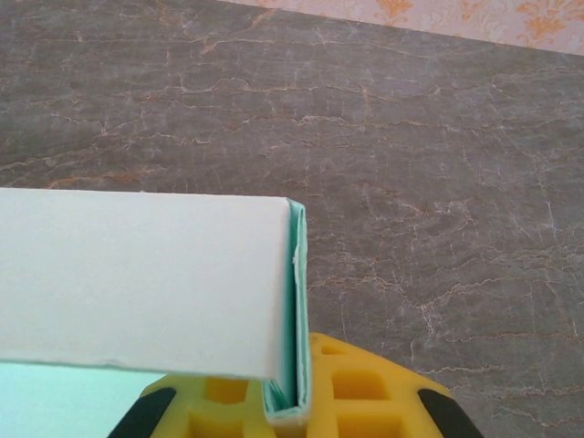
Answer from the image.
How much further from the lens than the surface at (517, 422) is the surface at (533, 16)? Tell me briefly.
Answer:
Estimated 13.9 centimetres.
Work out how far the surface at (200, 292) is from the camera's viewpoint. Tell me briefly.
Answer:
6.1 centimetres.
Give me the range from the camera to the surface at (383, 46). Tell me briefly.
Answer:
36.1 centimetres or so.
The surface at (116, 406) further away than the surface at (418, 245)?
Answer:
nope
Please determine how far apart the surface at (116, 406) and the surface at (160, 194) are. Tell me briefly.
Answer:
Best guess: 10.8 centimetres.
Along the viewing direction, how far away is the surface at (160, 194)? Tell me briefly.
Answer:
7.6 centimetres or so.
